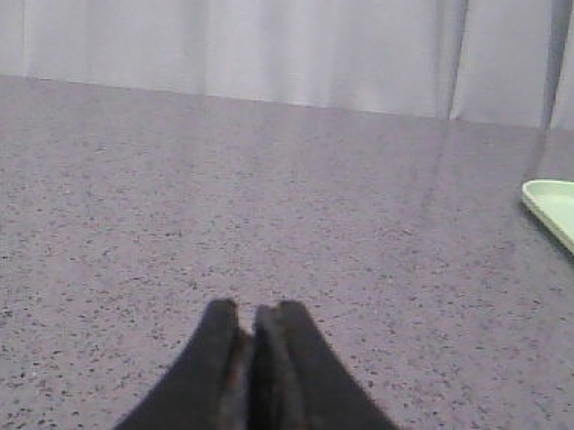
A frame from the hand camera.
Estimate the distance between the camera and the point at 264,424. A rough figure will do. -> 4 inches
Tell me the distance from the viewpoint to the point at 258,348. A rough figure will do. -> 4 inches
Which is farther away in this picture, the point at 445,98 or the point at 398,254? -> The point at 445,98
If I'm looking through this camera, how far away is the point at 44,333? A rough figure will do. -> 12 inches
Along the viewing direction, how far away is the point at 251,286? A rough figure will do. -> 15 inches
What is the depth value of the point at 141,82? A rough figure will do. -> 30 inches
